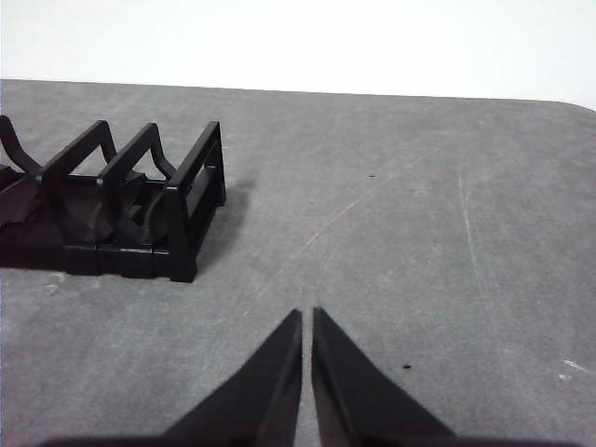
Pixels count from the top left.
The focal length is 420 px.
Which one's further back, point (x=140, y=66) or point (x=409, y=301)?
point (x=140, y=66)
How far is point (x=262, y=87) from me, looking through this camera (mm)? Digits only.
696
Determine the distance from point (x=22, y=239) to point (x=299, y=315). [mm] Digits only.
295
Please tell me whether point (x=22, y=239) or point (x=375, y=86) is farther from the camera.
point (x=375, y=86)
